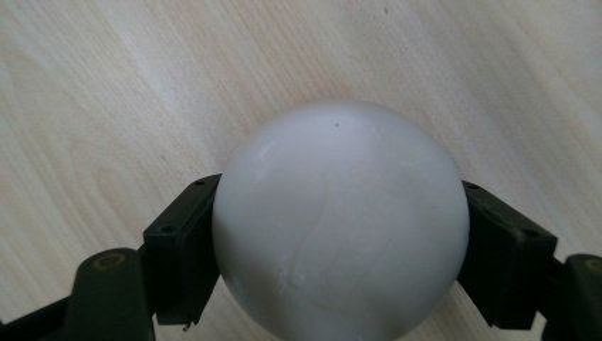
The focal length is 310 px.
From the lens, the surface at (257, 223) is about 7.0 centimeters away.
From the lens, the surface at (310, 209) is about 6.8 centimeters away.
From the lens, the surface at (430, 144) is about 7.3 centimeters away.
